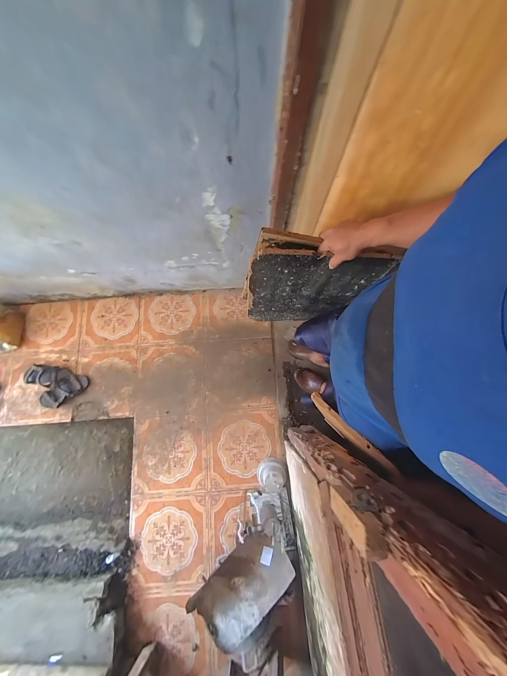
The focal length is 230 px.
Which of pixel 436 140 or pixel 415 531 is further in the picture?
pixel 436 140

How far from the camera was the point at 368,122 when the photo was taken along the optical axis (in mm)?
473

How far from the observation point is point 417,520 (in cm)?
30.9

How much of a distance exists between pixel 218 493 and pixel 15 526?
43.27 inches

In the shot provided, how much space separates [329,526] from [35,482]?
5.213 feet

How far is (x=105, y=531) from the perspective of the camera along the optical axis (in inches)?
47.16

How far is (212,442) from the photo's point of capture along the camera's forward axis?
1.29 metres

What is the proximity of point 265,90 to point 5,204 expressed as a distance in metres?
0.87

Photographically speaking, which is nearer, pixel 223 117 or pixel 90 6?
pixel 90 6

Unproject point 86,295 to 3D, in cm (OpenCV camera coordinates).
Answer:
(-102.3, -25.9, 142.7)

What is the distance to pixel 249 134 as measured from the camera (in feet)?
2.14

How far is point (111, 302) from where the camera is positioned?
1471 millimetres

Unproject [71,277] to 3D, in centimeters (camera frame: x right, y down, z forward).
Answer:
(-94.4, -31.2, 120.9)

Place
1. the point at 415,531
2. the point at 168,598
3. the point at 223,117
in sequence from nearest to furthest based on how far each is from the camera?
the point at 415,531, the point at 223,117, the point at 168,598

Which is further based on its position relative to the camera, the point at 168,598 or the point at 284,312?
the point at 168,598

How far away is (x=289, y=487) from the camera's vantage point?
120.1 cm

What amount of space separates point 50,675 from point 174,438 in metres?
0.97

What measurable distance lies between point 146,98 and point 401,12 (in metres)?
0.49

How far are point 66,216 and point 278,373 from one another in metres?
1.16

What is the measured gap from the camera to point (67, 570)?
1116mm

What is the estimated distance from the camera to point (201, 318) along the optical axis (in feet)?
4.76

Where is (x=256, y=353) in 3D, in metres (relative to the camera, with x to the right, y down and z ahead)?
(0.018, 0.095, 1.393)

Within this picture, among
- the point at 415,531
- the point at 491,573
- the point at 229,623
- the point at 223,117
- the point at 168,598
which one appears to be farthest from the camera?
the point at 168,598
